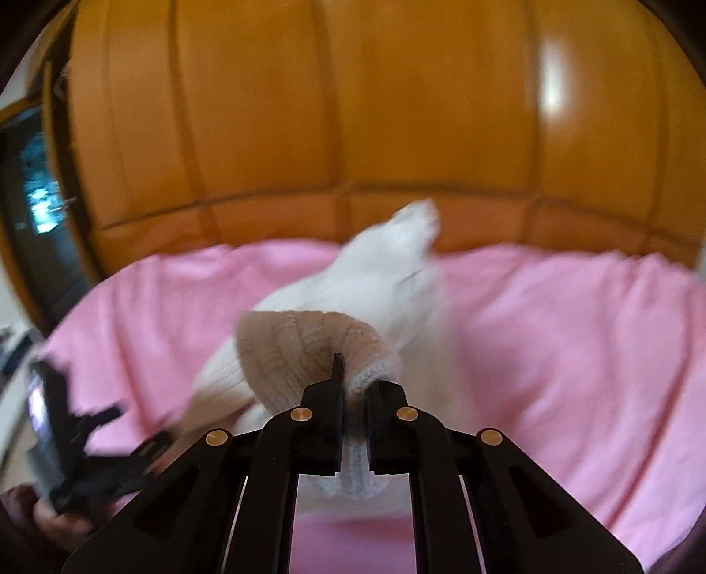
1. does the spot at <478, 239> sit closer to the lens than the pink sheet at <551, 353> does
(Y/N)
N
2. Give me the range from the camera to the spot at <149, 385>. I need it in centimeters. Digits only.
31.2
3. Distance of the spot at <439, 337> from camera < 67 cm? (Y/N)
Y
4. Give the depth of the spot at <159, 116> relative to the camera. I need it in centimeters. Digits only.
45.2
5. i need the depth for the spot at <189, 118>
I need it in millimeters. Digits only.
457
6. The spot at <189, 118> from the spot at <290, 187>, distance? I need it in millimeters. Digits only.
326
